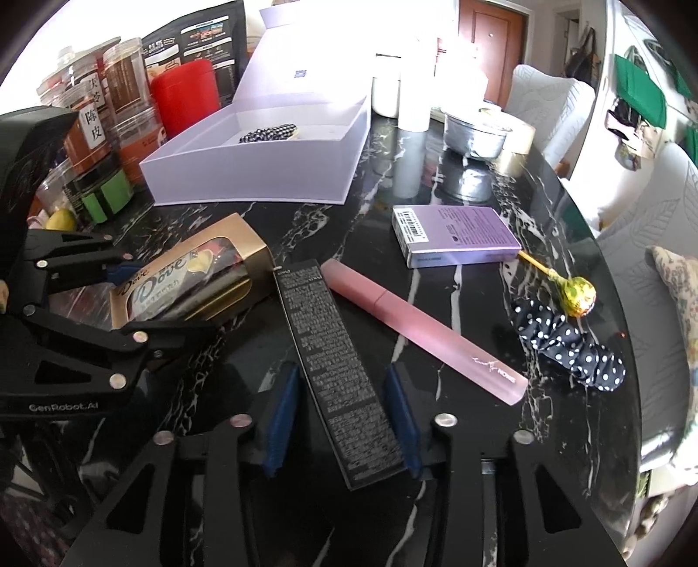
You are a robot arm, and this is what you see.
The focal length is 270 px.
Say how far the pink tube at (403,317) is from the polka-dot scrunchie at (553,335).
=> The distance is about 3.4 inches.
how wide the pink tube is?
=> The pink tube: about 0.6 inches.
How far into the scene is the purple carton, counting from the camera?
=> Close to 6.5 inches.
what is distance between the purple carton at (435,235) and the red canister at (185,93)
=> Just about 14.7 inches.
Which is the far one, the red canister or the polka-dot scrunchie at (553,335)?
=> The more distant is the red canister.
